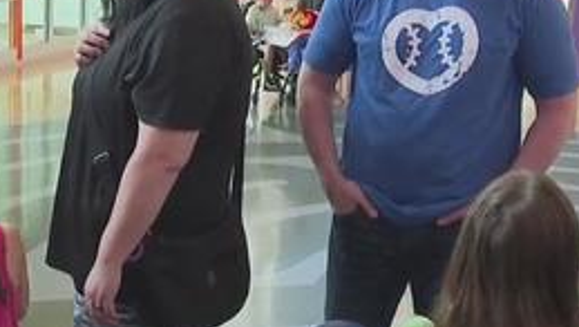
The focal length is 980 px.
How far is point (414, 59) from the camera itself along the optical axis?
7.10 feet

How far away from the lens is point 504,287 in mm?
1433

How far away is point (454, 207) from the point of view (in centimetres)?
219

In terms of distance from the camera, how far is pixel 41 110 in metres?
7.77

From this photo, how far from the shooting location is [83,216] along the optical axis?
1.91 m

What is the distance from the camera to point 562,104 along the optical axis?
2.22m

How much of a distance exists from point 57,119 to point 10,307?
19.1 ft

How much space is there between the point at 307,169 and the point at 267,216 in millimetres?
1151

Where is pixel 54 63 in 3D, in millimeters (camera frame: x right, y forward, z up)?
(-2600, 10631, 1105)

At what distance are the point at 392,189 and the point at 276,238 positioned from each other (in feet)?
9.15

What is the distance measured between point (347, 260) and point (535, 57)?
619mm

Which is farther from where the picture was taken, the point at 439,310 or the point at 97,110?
the point at 97,110

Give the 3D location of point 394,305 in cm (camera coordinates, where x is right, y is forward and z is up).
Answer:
(24, 233, -33)

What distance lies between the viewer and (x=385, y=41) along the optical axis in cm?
218

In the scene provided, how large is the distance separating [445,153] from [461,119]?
0.26ft

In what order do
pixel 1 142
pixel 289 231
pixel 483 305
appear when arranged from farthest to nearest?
pixel 1 142 > pixel 289 231 > pixel 483 305

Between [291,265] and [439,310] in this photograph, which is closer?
[439,310]

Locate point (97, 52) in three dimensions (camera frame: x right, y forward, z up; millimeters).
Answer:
(-381, 1912, 220)

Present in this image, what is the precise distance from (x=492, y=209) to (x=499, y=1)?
0.81 meters

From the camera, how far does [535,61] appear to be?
2.18 metres

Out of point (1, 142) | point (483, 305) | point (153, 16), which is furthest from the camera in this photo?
point (1, 142)

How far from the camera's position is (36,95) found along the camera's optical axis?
8510 millimetres

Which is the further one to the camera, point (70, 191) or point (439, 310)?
point (70, 191)
